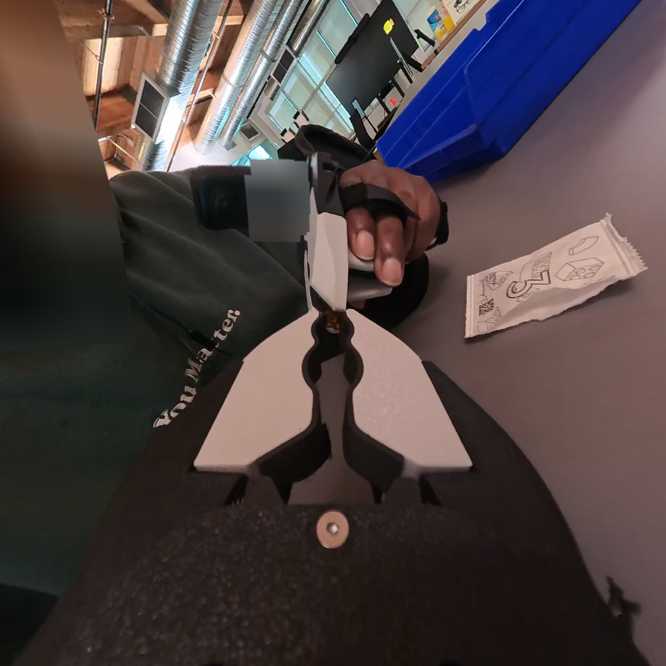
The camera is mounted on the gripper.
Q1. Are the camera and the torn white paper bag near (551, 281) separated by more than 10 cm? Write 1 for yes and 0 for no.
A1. 1

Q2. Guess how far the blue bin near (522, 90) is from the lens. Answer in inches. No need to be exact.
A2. approx. 12 in

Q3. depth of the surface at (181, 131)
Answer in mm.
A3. approx. 4044 mm

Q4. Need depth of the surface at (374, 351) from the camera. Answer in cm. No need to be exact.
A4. approx. 10 cm

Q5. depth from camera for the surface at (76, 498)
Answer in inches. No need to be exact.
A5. approx. 7 in

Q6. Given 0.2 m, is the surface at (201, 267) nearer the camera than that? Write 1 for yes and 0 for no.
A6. 0

